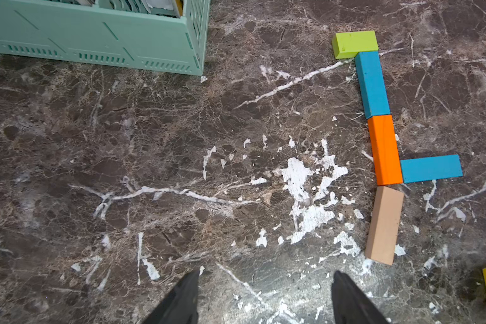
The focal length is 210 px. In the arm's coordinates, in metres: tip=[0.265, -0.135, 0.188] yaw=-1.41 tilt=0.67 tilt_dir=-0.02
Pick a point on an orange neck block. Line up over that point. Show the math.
Orange neck block: pixel (384, 150)
Spot straight below the gripper: (245, 236)
Gap right in the picture ≈ 0.186 m
Gap up in the picture ≈ 0.103 m
Picture right, in the arm's axes = (cos(yaw), sin(yaw)) = (cos(-1.41), sin(-1.41)) = (0.160, -0.987)
Picture up, in the arm's axes = (-sin(yaw), cos(yaw)) = (0.987, 0.160)
Move = gap right * picture right + gap up * picture up = 0.186 * (0.160, -0.987) + 0.103 * (0.987, 0.160) = (0.131, -0.167) m
Goal = tip + move = (0.265, -0.135) + (0.131, -0.167) = (0.396, -0.302) m
Length of the move = sqrt(0.131^2 + (-0.167)^2) = 0.212 m
Lined up already (within 0.02 m)? 0.212 >= 0.02, so no
